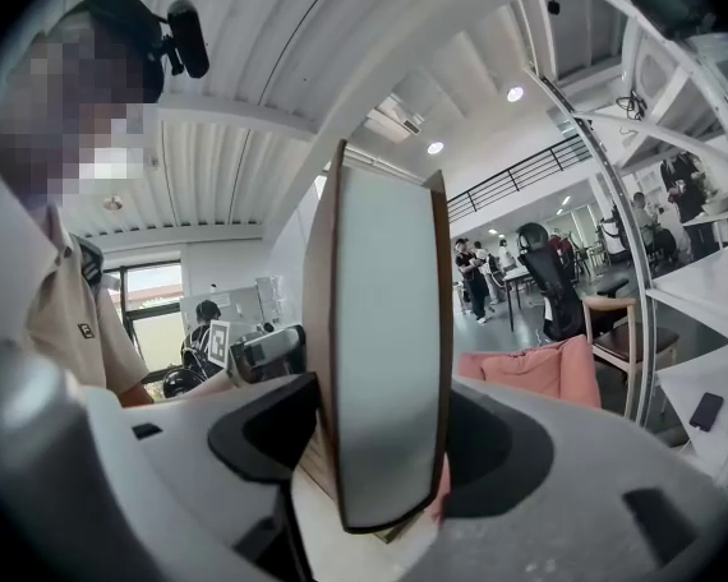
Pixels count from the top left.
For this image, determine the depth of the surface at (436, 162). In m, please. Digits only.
5.66
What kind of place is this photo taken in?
It is a large indoor workspace with a white ceiling, a railed upper level and people in the background.
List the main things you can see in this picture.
thick book, gripper jaws, chairs, pink cloth, phone, people, railing, window
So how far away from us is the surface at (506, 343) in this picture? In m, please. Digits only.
2.04
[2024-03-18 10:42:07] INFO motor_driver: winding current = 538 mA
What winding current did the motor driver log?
The logged winding current was 538 mA.
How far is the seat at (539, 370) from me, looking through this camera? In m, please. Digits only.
0.63
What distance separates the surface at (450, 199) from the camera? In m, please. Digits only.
5.88
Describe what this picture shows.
A gripper holds a thick book with brown covers upright in a bright, open workspace, with a person in a beige shirt at the left and chairs and other people behind.
